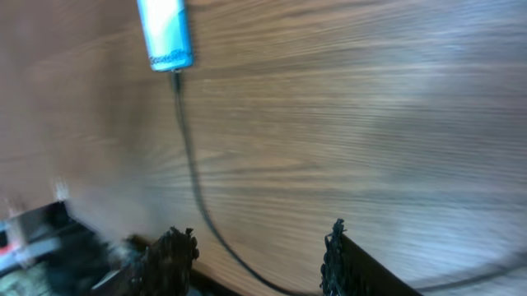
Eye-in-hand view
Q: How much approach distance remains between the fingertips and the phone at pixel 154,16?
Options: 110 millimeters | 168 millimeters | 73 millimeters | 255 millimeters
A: 255 millimeters
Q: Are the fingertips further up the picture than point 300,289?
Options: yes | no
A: yes
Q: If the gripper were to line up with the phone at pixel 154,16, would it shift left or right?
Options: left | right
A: left
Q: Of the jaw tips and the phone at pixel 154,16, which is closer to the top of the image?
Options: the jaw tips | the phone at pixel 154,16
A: the phone at pixel 154,16
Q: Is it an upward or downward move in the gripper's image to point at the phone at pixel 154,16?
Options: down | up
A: up
